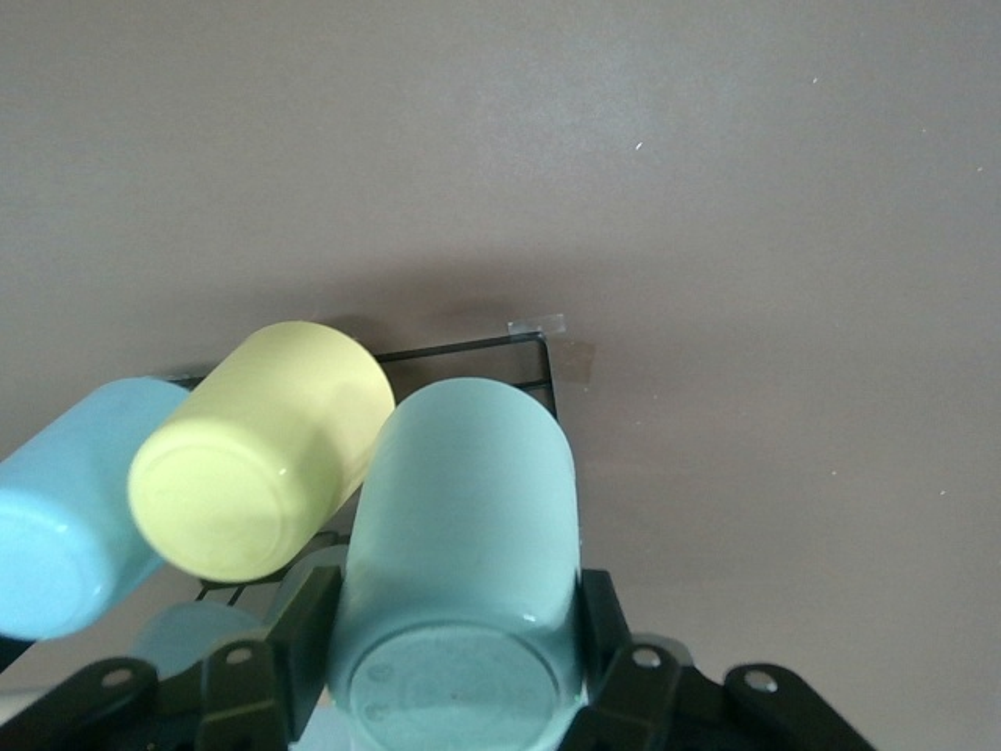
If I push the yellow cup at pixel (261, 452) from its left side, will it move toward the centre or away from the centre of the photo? Toward the centre
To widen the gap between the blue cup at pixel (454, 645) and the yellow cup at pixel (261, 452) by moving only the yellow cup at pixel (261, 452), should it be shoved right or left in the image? Left
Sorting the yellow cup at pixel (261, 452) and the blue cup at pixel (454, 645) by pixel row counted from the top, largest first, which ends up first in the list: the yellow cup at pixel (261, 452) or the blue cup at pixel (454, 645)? The blue cup
